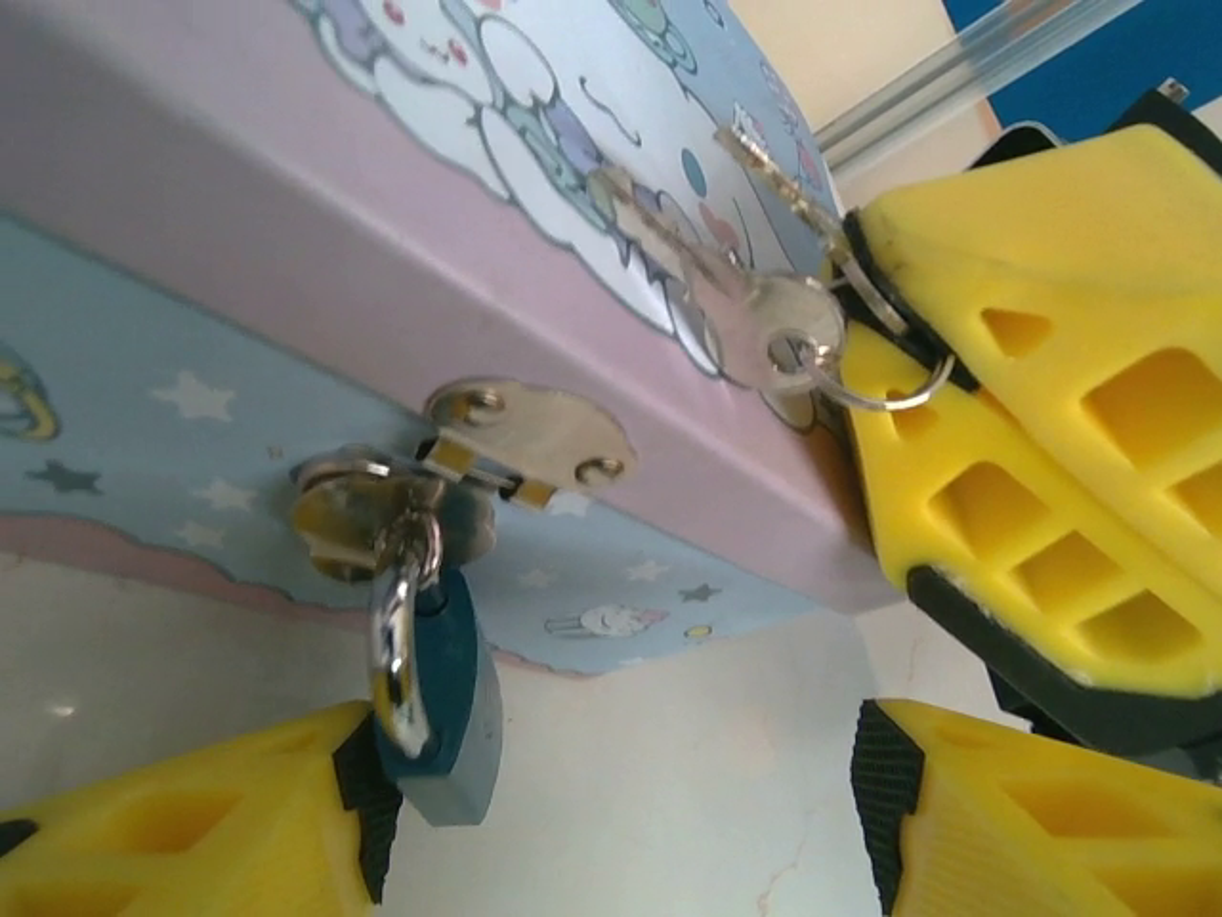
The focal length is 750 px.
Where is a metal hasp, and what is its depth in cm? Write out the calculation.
Pixel: (379, 524)
Edge pixels: (390, 459), (404, 793)
Apparent size = √((404 - 390)² + (793 - 459)²) = 334 px
True size ≈ 3.5 cm
Distance from the camera = focal length · true size / apparent size = 750 · 3.5 / 334 = 7.9 cm
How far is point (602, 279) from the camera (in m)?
0.07
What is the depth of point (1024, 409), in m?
0.07
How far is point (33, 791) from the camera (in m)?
0.08
